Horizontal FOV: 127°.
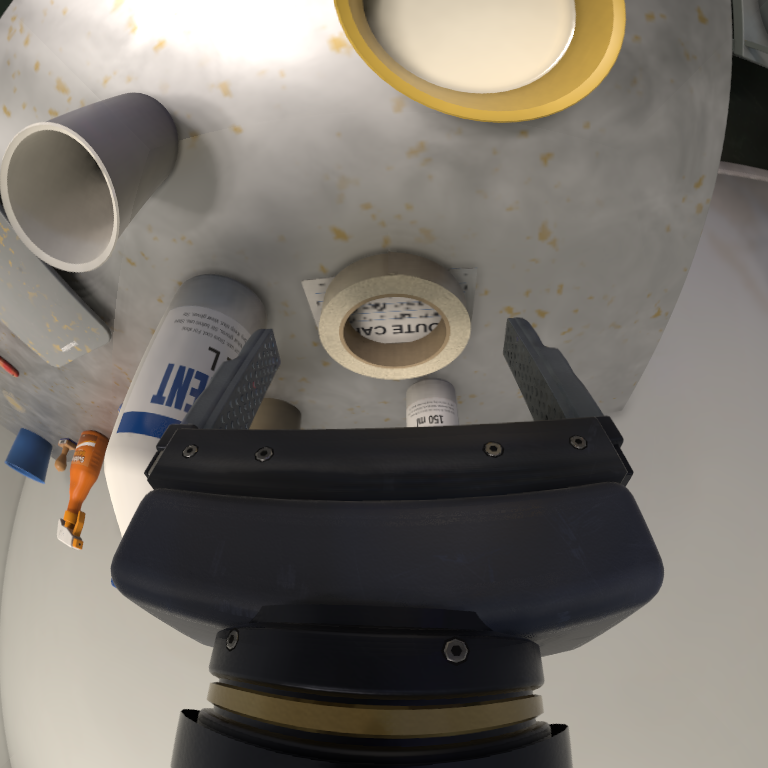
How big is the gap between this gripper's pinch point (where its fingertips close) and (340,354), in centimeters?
11.5

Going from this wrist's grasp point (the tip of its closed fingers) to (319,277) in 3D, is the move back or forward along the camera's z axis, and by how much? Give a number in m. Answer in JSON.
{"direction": "forward", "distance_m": 0.078}

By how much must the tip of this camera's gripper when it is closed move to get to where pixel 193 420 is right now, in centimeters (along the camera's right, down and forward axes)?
(-6.7, 3.3, -5.8)

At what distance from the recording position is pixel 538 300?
254 mm

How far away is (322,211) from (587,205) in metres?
0.17

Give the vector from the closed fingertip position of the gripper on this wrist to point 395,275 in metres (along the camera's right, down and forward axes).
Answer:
(0.005, -0.046, 0.045)

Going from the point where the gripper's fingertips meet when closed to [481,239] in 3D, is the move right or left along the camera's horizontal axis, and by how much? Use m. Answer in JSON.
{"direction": "right", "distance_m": 0.062}

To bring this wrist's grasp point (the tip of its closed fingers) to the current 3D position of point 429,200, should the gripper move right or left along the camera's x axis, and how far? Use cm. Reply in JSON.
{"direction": "right", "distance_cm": 2.5}

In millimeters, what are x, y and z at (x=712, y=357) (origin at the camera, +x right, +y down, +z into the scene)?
(546, -44, 391)

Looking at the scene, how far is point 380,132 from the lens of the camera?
0.504 ft

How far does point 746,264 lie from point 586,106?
805 millimetres

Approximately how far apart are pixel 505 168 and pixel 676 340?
1.626 ft

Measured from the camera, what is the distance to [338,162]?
0.17 meters

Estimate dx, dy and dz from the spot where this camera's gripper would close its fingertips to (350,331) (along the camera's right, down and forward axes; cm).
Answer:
(-2.9, -2.1, 11.3)

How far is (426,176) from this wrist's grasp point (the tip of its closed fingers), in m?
0.10

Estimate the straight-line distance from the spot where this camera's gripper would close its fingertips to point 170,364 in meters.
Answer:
0.13

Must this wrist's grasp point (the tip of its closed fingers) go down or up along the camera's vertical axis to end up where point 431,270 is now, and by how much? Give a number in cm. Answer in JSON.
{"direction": "up", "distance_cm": 5.3}

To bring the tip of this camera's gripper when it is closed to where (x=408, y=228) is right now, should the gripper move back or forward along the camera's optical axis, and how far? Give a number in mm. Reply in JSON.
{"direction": "forward", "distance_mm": 44}

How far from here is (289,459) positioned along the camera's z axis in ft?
0.24

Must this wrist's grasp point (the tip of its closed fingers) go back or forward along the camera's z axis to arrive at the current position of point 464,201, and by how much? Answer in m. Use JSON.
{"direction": "forward", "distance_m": 0.026}
